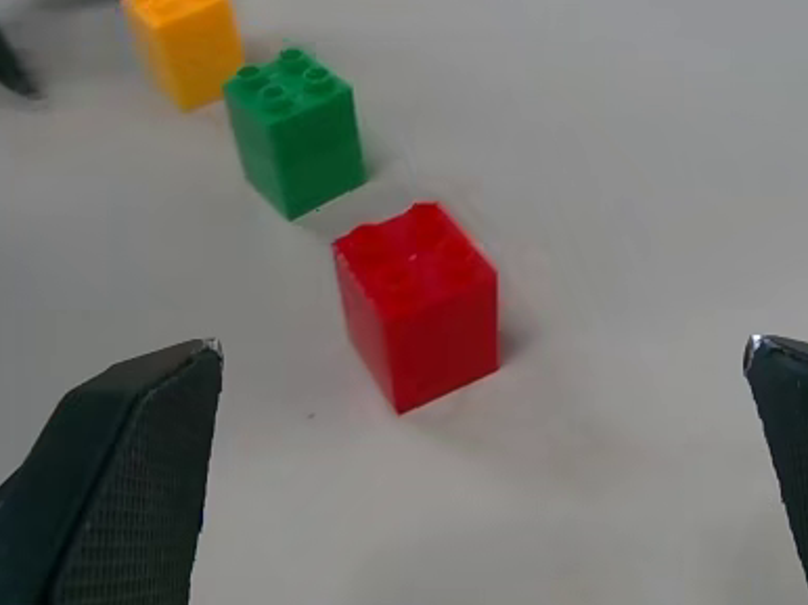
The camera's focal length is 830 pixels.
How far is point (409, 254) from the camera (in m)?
0.189
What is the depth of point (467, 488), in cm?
18.7
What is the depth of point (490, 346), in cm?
19.9
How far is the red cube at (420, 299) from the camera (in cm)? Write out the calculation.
Actual span ≈ 4.3 cm
Opposite edges: (386, 223), (459, 386)
Apparent span = √((459 - 386)² + (386 - 223)²) = 179 px
Distance from the camera = focal length × actual span / apparent span = 830 × 4.3 / 179 = 19.9 cm
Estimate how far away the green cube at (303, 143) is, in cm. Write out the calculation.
Actual span ≈ 4.5 cm
Opposite edges: (269, 63), (327, 200)
Apparent span = √((327 - 269)² + (200 - 63)²) = 149 px
Distance from the camera = focal length × actual span / apparent span = 830 × 4.5 / 149 = 25.1 cm
